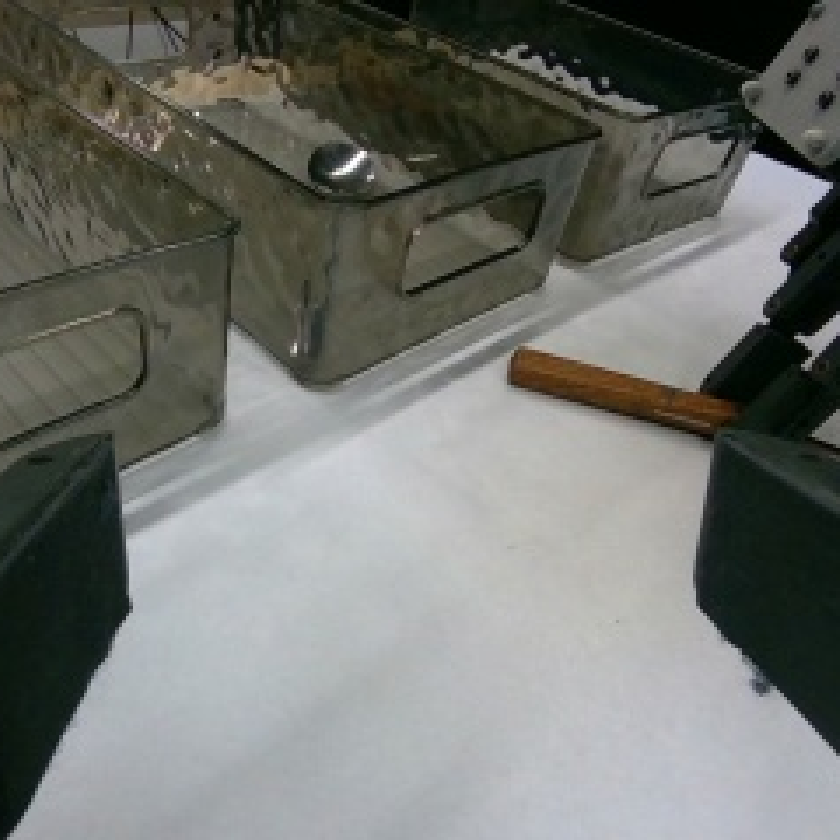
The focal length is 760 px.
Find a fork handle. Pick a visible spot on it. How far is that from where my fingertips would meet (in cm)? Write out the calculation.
Where the fingertips would meet: pixel (417, 471), depth ≈ 11.4 cm
Fork handle: pixel (582, 383), depth ≈ 29.7 cm
Forward = object depth - fingertip depth = 29.7 - 11.4 = 18.3 cm
Right of the fingertips ≈ 8.0 cm
Down from the fingertips ≈ -2.2 cm
Total distance = sqrt(forward^2 + right^2 + down^2) = sqrt(18.3^2 + 8.0^2 + (-2.2)^2) = 20.1 cm
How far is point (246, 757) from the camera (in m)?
0.182
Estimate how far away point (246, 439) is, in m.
0.263
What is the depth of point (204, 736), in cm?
18.4
